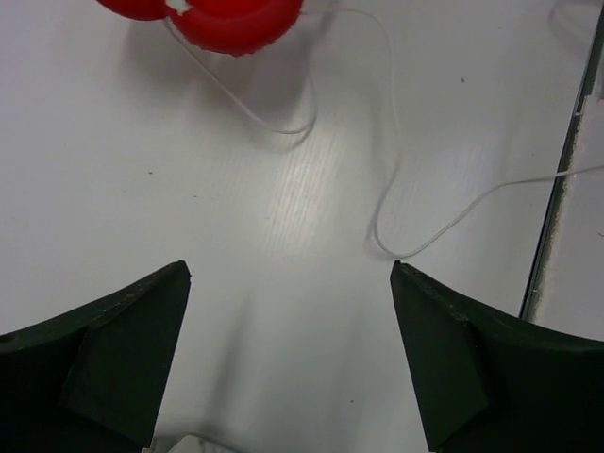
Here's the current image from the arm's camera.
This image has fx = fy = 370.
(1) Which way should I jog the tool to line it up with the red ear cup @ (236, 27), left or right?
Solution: Left.
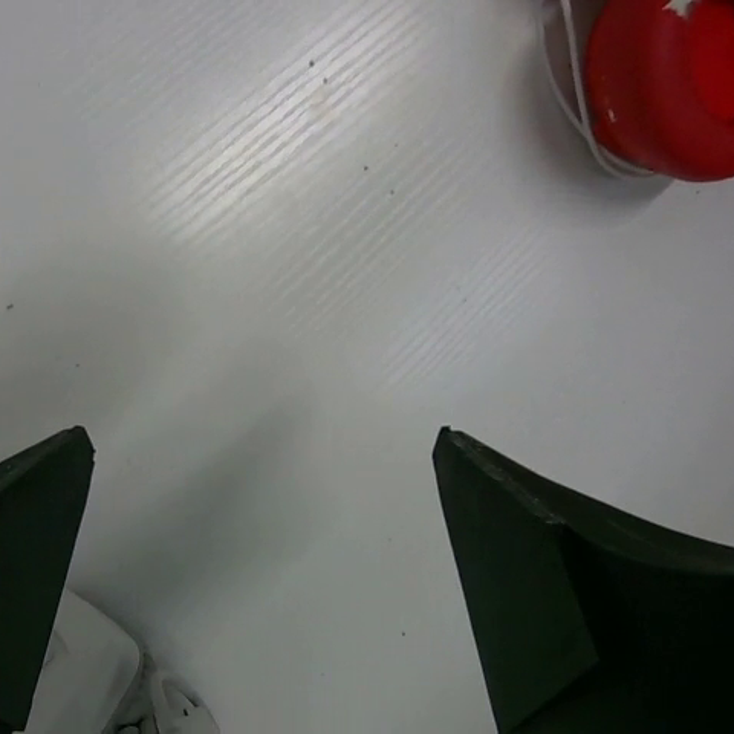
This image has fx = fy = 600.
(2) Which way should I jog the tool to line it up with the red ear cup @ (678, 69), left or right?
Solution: Right.
